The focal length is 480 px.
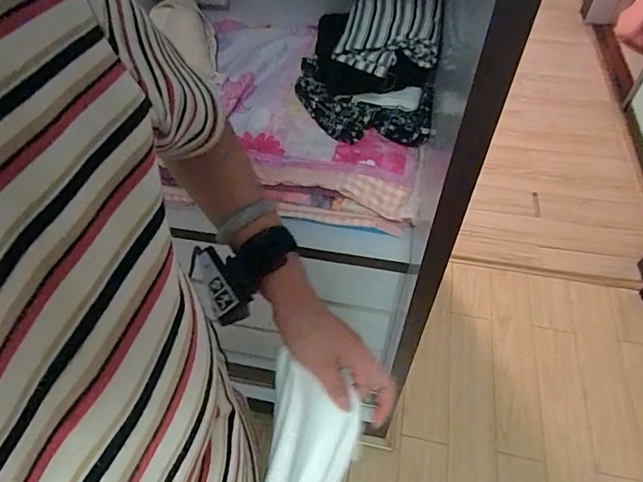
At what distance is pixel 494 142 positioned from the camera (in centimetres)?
181.4

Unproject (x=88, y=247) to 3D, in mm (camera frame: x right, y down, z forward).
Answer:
(-95, 2, 191)

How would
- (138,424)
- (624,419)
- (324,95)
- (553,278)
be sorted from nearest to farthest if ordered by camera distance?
1. (138,424)
2. (324,95)
3. (624,419)
4. (553,278)

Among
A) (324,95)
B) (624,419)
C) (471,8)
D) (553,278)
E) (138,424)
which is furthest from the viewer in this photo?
(553,278)

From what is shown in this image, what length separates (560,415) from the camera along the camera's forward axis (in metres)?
1.319

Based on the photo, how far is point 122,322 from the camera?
20.1cm

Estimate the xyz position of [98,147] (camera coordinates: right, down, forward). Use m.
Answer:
(-0.094, -0.039, 0.197)

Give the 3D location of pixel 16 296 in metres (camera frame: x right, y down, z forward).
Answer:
(-0.112, 0.020, 0.172)

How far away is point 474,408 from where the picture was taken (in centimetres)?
135.9

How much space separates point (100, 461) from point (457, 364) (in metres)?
1.363

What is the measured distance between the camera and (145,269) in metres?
0.210

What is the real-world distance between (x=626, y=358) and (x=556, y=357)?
0.192 metres

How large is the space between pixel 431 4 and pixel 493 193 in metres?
1.091

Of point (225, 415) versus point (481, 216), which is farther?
point (481, 216)

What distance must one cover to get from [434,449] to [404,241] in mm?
730

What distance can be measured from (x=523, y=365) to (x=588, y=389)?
0.547ft

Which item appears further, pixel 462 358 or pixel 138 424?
pixel 462 358

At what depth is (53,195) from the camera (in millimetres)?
183

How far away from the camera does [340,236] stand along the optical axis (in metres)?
0.870

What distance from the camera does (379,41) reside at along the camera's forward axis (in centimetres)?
78.8

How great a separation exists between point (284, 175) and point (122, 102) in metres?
0.627

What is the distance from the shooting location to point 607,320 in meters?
1.455

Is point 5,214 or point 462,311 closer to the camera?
point 5,214
